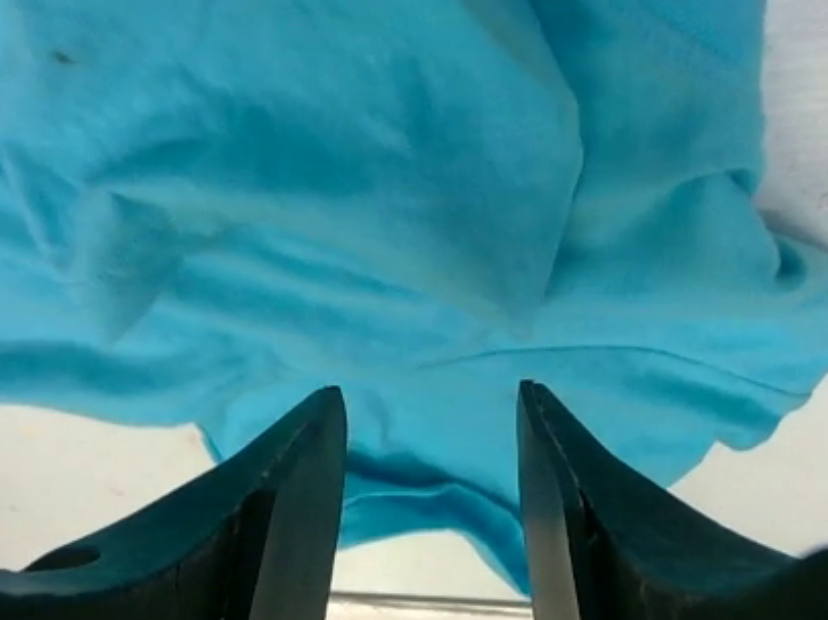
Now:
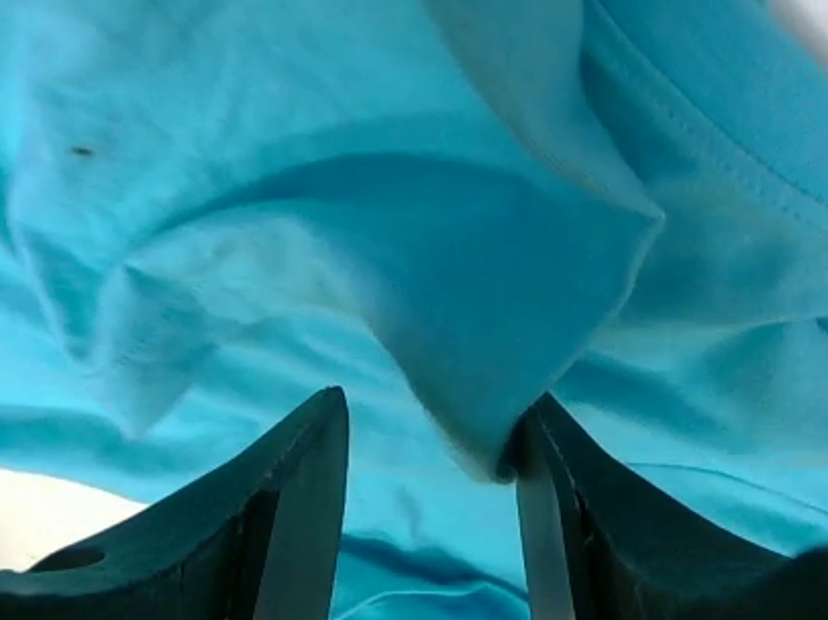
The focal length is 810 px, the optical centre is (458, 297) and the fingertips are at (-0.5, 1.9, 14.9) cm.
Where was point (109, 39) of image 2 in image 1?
out of view
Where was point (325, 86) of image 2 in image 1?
out of view
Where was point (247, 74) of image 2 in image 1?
out of view
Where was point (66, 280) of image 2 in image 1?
[46, 193]
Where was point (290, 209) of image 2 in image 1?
[257, 115]
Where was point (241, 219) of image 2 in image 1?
[211, 130]
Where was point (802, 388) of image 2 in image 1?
[716, 235]
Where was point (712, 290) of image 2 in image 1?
[641, 153]
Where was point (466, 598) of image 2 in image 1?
[435, 499]
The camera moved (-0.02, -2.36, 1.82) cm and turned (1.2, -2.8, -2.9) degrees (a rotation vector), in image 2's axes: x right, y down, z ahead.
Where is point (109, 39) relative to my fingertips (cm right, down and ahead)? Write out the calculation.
In image 1: out of view, so can't triangulate
Depth ≈ 13.6 cm
Right of the camera = (x - centre x) * depth / focal length = (109 - 458) * 13.6 / 810 = -5.9 cm
Down from the camera = (y - centre y) * depth / focal length = (39 - 297) * 13.6 / 810 = -4.3 cm
Offset = (right, down, depth) - fingertips = (-5.9, -4.3, 13.6) - (-0.5, 1.9, 14.9) = (-5.4, -6.2, -1.3) cm
Between the fingers? no
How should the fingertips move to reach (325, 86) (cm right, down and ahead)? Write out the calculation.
In image 1: out of view, so can't triangulate
Depth ≈ 14.2 cm
Right of the camera = (x - centre x) * depth / focal length = (325 - 458) * 14.2 / 810 = -2.3 cm
Down from the camera = (y - centre y) * depth / focal length = (86 - 297) * 14.2 / 810 = -3.7 cm
Offset = (right, down, depth) - fingertips = (-2.3, -3.7, 14.2) - (-0.5, 1.9, 14.9) = (-1.8, -5.6, -0.7) cm
Between the fingers? no
